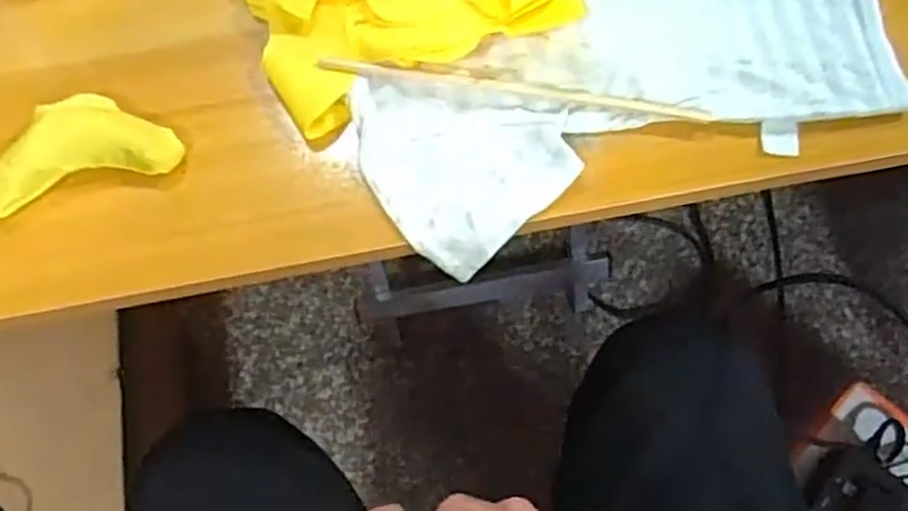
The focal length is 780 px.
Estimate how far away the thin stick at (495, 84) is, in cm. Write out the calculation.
Edges: (325, 58), (712, 115)
Real size ≈ 22.6 cm
Size in the image = √((712 − 325)² + (115 − 58)²) = 391 px
Distance = focal length × real size / size in the image = 780 × 22.6 / 391 = 45.1 cm
